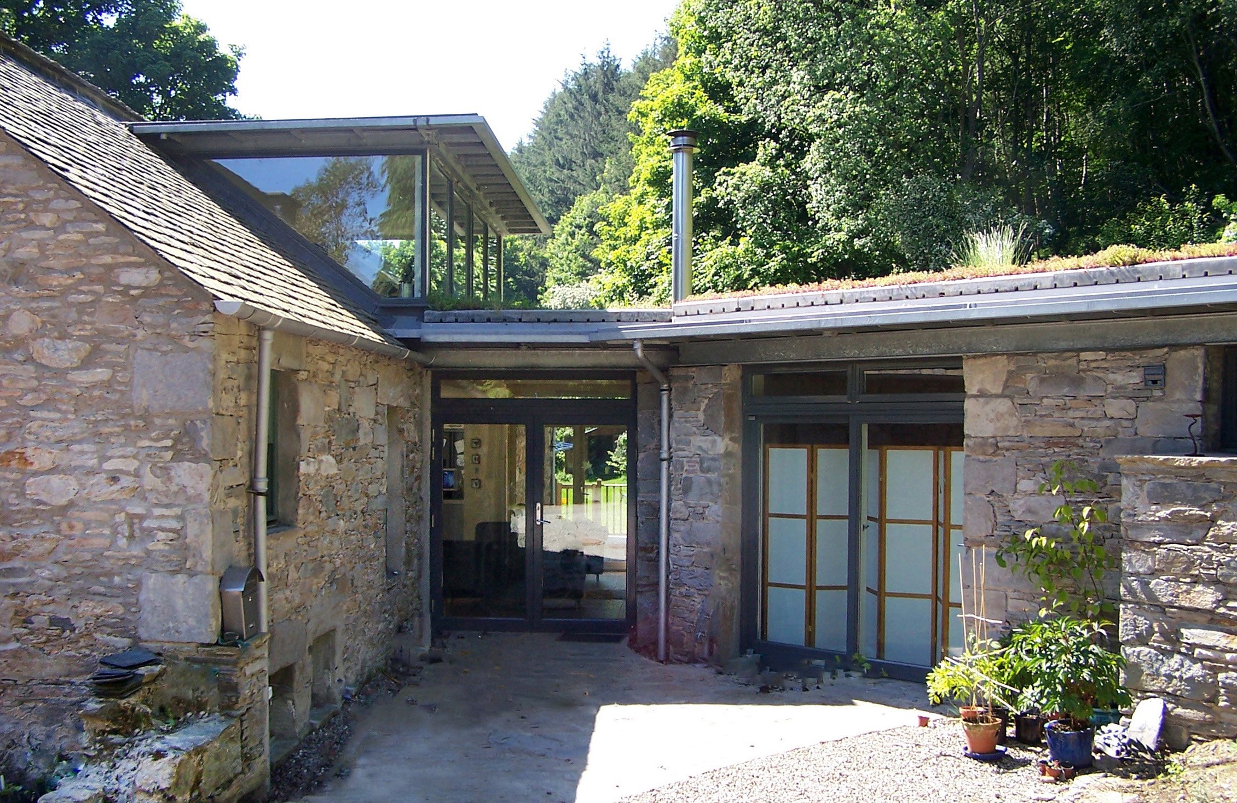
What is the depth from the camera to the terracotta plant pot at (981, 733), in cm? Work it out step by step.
Opposite edges: (962, 726), (1000, 726)
Actual size parallel to the image plane: about 23.7 cm
Size in the image = 1000 - 962 = 38 px
Focal length: about 960 px
Distance = focal length * actual size / size in the image = 960 * 23.7 / 38 = 598.7 cm
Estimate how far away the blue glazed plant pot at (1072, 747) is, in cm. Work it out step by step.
Opposite edges: (1069, 719), (1069, 766)
Actual size parallel to the image plane: about 27.3 cm
Size in the image = 766 - 719 = 47 px
Distance = focal length * actual size / size in the image = 960 * 27.3 / 47 = 557.6 cm
